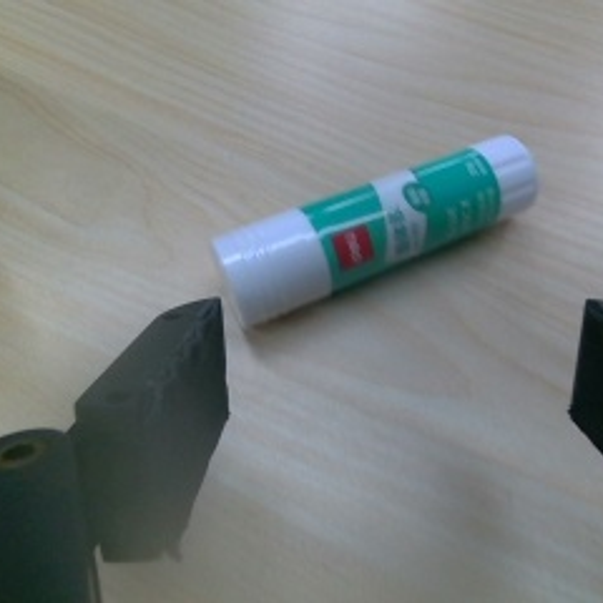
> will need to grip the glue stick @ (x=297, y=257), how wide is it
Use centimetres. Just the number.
2.4
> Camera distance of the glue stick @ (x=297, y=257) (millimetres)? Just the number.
142
